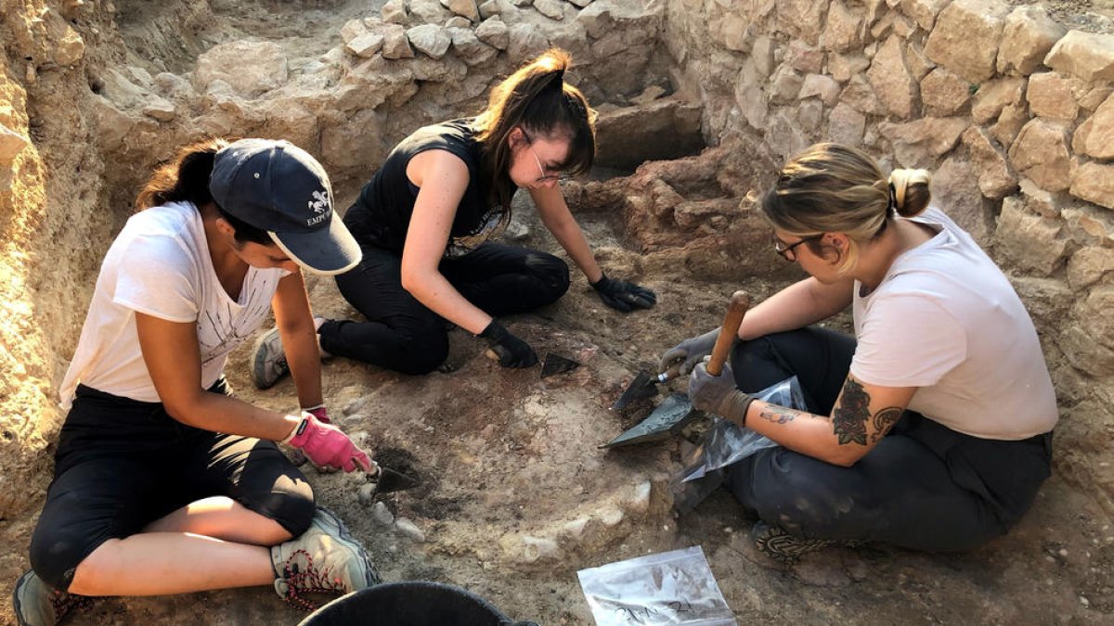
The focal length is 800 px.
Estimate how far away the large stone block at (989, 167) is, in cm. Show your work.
Edge pixels: (970, 126), (1003, 197)
Real size ≈ 24.8 cm
Apparent size = √((1003 − 970)² + (197 − 126)²) = 78 px
Depth = focal length × real size ÷ apparent size = 800 × 24.8 ÷ 78 = 254.4 cm
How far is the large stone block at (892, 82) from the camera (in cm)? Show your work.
Edge pixels: (883, 43), (910, 117)
Real size ≈ 28.6 cm
Apparent size = √((910 − 883)² + (117 − 43)²) = 79 px
Depth = focal length × real size ÷ apparent size = 800 × 28.6 ÷ 79 = 289.6 cm
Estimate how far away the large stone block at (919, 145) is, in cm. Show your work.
Edge pixels: (880, 125), (970, 125)
Real size ≈ 31.3 cm
Apparent size = 970 − 880 = 90 px
Depth = focal length × real size ÷ apparent size = 800 × 31.3 ÷ 90 = 278.2 cm
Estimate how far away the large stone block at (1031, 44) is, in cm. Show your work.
Edge pixels: (1044, 10), (998, 72)
Real size ≈ 22.4 cm
Apparent size = √((1044 − 998)² + (72 − 10)²) = 77 px
Depth = focal length × real size ÷ apparent size = 800 × 22.4 ÷ 77 = 232.7 cm
